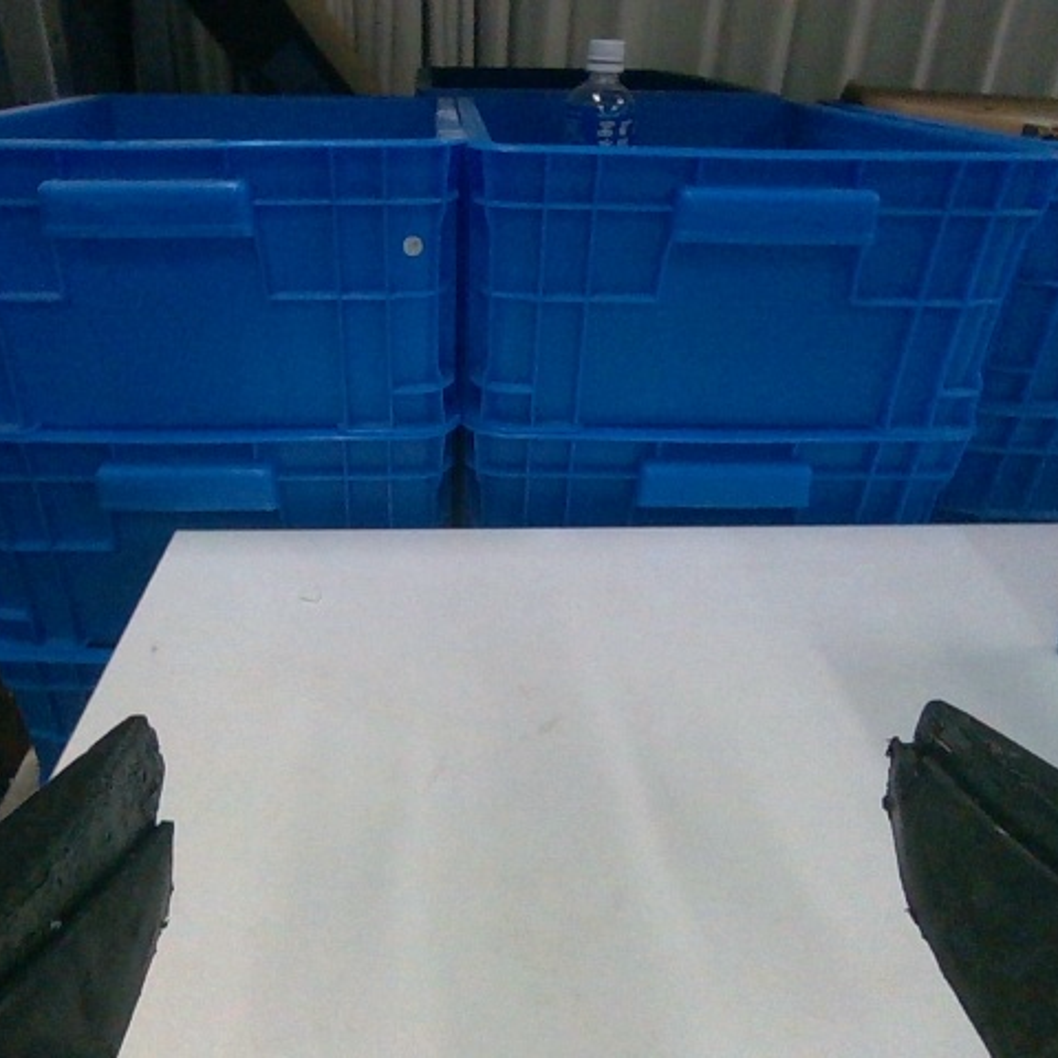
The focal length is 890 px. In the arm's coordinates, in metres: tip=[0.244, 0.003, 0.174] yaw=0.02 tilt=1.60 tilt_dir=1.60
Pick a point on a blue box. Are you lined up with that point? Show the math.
Blue box: pixel (117, 263)
Going straight down, the gripper lands: below the image
Offset right in the image ≈ -0.182 m
Offset up in the image ≈ 0.396 m
Image right, in the arm's axes = (cos(yaw), sin(yaw)) = (cos(0.02), sin(0.02)) = (1.000, 0.020)
Image up, in the arm's axes = (-sin(yaw), cos(yaw)) = (-0.020, 1.000)
Move = offset right * image right + offset up * image up = -0.182 * (1.000, 0.020) + 0.396 * (-0.020, 1.000) = (-0.190, 0.392) m
Target = tip + move = (0.244, 0.003) + (-0.190, 0.392) = (0.054, 0.395) m
Length of the move = sqrt((-0.190)^2 + 0.392^2) = 0.436 m
Lined up (within 0.02 m)? 0.436 >= 0.02, so no
